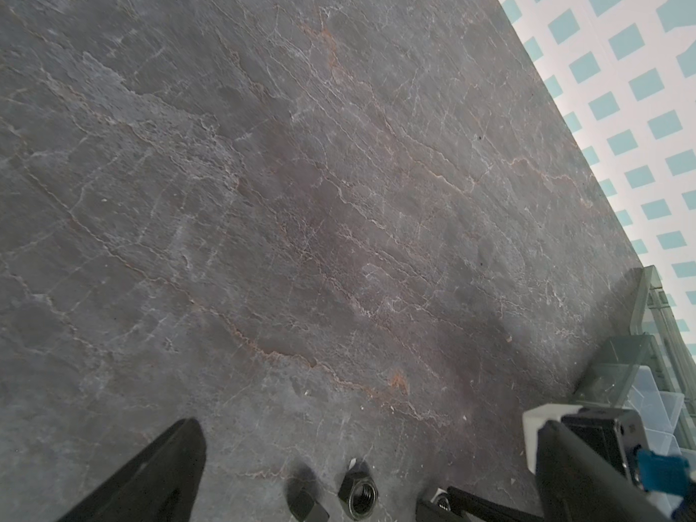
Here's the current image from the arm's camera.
How far off is the black nut at (357, 490) from the fingertips in each gripper direction in m? Format: JSON Positive means left and down and forward.

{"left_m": 0.004, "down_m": 0.130, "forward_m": 0.062}

